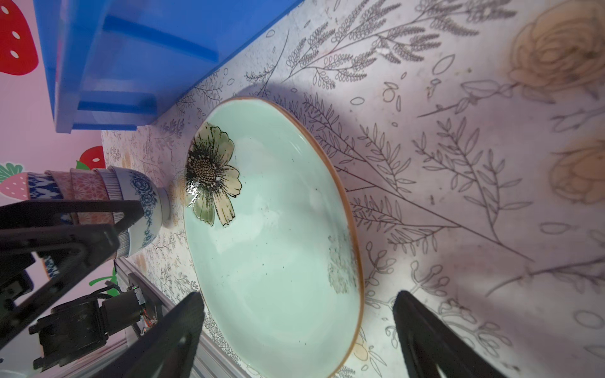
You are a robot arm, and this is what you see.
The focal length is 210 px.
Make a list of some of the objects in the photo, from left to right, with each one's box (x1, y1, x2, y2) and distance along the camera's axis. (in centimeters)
blue plastic crate: [34, 0, 302, 133]; 15.4 cm
light green plate: [184, 98, 363, 378]; 16.3 cm

